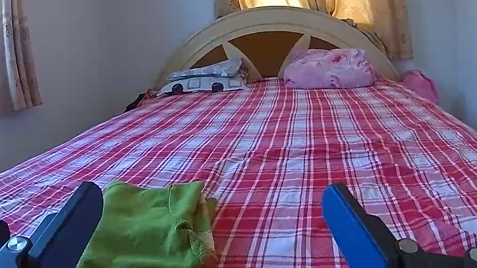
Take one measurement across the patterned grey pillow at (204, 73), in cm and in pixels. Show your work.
True size ~ 46.3 cm
Edges: (177, 80), (242, 65)
Size in pixels = sqrt((242 - 177)**2 + (80 - 65)**2) = 67 px
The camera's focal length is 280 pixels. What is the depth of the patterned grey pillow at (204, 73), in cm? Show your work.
Distance = focal length * true size / size in pixels = 280 * 46.3 / 67 = 193.5 cm
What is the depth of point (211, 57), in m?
2.18
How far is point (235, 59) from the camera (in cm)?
204.7
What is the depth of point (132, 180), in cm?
68.3
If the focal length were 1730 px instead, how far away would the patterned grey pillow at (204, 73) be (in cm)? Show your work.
Distance = focal length * true size / size in pixels = 1730 * 46.3 / 67 = 1195.5 cm
